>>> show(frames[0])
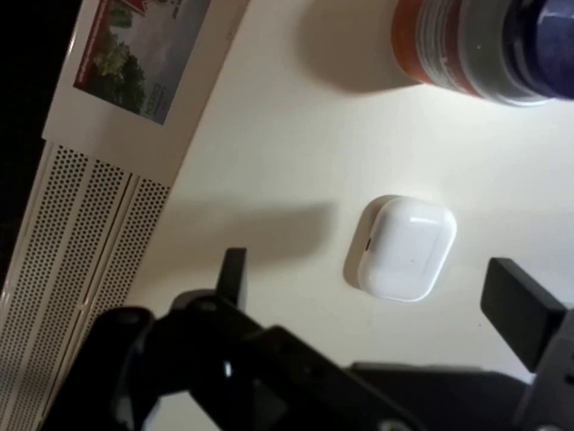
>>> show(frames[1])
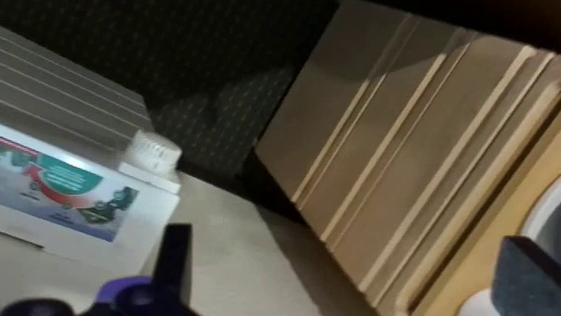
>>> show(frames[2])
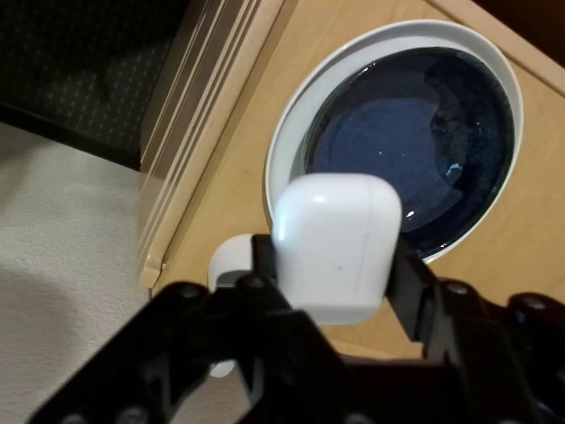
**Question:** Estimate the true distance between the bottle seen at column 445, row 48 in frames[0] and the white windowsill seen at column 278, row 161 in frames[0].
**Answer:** About 10.0 cm.

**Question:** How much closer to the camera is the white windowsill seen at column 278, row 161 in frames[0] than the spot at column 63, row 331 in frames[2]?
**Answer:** 29.3 cm.

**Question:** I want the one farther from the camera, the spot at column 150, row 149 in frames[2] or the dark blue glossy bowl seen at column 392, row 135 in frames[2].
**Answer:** The spot at column 150, row 149 in frames[2].

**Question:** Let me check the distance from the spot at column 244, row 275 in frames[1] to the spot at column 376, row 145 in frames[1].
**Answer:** About 30.3 cm.

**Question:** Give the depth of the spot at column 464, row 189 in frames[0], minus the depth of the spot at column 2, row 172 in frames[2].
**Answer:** -50.3 cm.

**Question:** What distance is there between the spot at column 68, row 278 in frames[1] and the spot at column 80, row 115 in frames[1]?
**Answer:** About 25.2 cm.

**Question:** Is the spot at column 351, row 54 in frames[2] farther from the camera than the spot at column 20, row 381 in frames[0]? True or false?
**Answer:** False.

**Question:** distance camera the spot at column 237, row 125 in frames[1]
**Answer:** About 134.0 cm.

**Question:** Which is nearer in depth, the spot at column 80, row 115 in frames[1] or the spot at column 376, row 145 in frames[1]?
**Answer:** The spot at column 80, row 115 in frames[1].

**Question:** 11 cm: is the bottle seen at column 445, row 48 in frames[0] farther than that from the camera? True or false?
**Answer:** True.

